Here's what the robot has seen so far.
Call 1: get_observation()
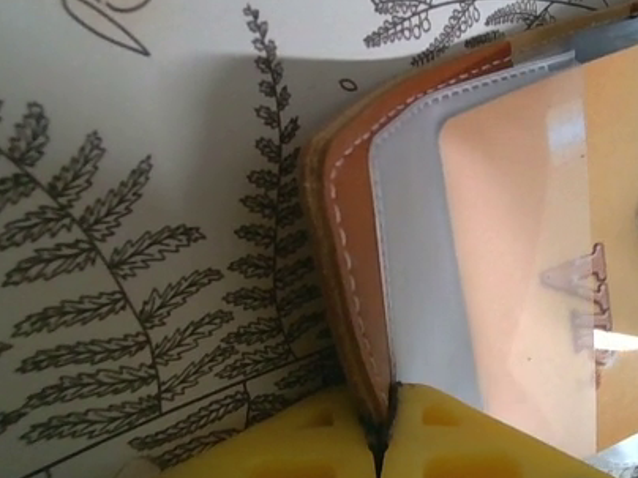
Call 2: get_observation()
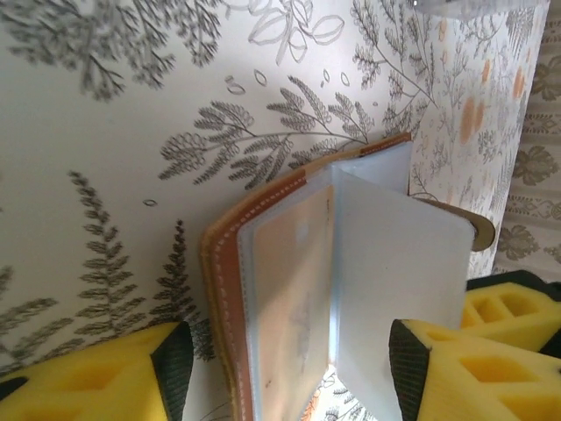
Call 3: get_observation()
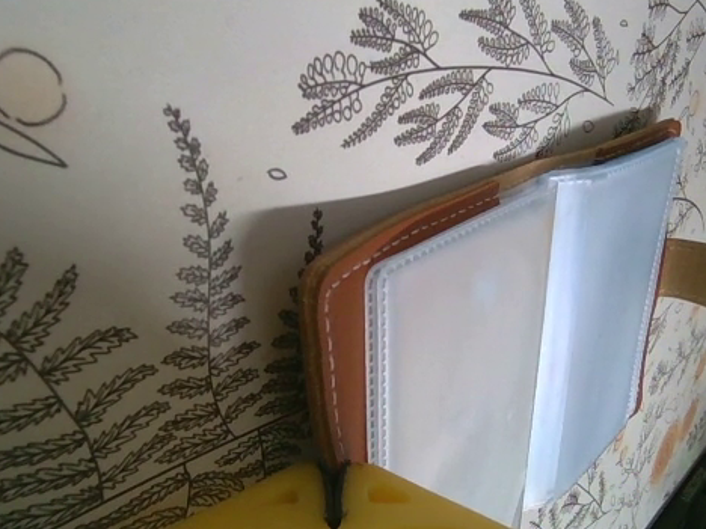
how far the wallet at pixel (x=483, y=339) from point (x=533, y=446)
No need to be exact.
0.05 m
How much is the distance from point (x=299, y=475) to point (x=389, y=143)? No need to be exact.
0.05 m
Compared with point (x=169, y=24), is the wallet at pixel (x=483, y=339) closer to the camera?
nope
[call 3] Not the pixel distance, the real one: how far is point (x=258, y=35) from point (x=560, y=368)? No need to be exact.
0.12 m
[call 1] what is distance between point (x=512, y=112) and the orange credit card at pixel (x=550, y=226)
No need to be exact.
0.02 m
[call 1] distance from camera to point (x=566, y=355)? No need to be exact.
0.12 m
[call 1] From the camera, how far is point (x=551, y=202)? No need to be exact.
0.11 m
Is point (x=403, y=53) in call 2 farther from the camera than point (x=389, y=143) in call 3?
yep
